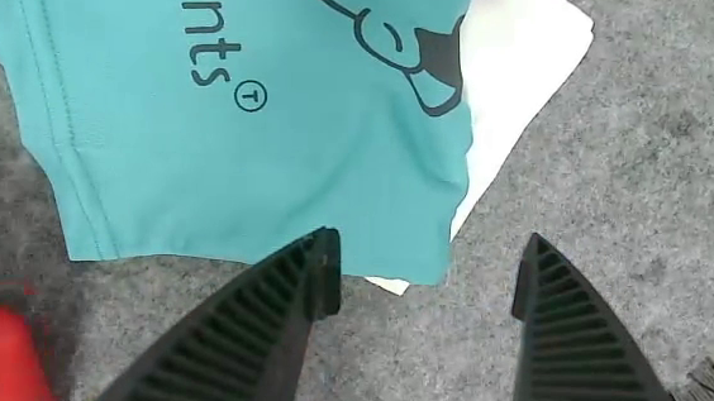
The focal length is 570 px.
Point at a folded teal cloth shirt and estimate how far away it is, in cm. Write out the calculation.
Position in the image: (243, 65)
Endpoints: (5, 69), (461, 93)
Size in the image = sqrt((461 - 5)^2 + (93 - 69)^2) = 457 px
True size ≈ 15.3 cm
Depth = focal length * true size / size in the image = 570 * 15.3 / 457 = 19.1 cm
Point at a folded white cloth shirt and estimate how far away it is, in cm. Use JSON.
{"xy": [520, 39], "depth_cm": 20.5}
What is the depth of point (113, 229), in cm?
22.4
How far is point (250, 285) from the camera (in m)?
0.109
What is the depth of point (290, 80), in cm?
20.5
